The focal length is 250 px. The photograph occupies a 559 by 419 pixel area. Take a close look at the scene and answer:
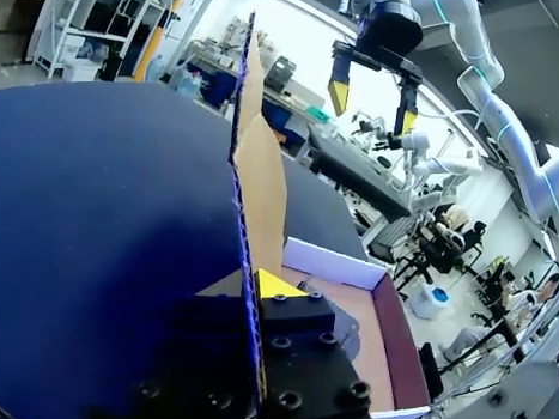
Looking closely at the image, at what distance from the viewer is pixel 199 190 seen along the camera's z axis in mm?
320

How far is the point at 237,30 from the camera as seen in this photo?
3989 millimetres

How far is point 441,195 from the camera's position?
1577 mm

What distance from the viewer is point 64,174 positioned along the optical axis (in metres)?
0.186

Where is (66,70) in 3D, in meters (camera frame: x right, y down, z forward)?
(-2.285, -1.450, 1.679)

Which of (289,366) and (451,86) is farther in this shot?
(451,86)

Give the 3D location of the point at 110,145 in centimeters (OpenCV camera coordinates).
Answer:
(-22.3, -8.0, 27.3)

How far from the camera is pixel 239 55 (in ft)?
13.484

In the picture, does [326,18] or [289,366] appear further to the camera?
[326,18]

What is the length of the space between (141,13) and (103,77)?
3.488 feet

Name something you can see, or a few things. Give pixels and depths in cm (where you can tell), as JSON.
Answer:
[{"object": "tray", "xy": [328, 254], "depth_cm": 29.1}, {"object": "lid", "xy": [256, 168]}]

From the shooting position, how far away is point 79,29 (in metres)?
1.503

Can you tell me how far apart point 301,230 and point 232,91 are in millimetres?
4340

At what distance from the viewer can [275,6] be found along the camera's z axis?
3742mm

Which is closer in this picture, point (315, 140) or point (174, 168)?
point (174, 168)

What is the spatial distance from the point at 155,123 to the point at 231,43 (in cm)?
484.8

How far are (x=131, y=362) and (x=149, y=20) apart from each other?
13.808ft

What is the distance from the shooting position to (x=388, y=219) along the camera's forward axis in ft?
4.753
